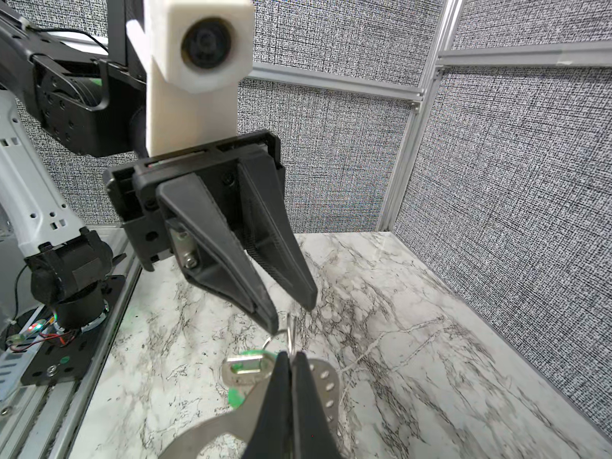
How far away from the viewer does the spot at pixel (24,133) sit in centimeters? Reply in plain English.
In this image, the depth of the spot at pixel (24,133) is roughly 30.5 cm.

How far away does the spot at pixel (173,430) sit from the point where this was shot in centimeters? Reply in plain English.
From the lens, the spot at pixel (173,430) is about 31.8 cm away.

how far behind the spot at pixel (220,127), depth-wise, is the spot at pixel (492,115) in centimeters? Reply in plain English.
In this image, the spot at pixel (492,115) is behind the spot at pixel (220,127) by roughly 43.3 cm.

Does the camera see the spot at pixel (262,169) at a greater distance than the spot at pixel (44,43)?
No.

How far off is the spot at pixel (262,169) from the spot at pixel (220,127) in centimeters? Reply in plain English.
The spot at pixel (262,169) lies at a distance from the spot at pixel (220,127) of about 3.8 cm.

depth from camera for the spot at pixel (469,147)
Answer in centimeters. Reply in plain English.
Relative to the camera, the spot at pixel (469,147) sits at a depth of 63.8 cm.

